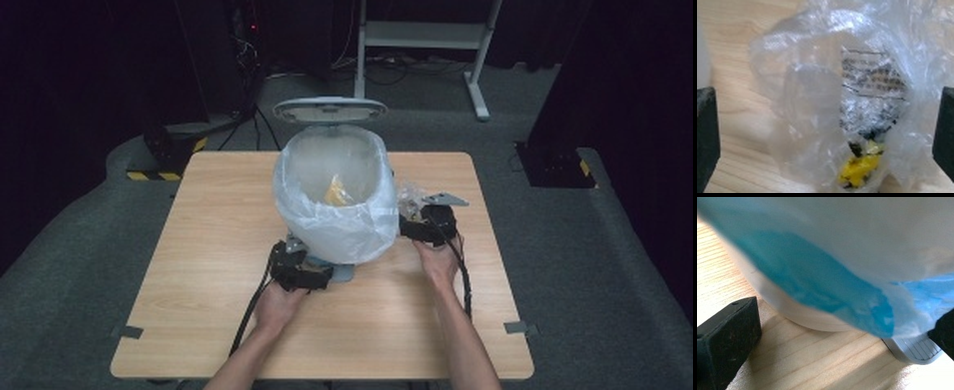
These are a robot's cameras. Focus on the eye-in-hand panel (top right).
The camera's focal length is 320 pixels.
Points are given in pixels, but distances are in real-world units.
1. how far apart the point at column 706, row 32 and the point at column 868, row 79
About 0.159 m
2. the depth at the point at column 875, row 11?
About 0.140 m
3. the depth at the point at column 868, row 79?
About 0.139 m
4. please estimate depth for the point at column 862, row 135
About 0.135 m
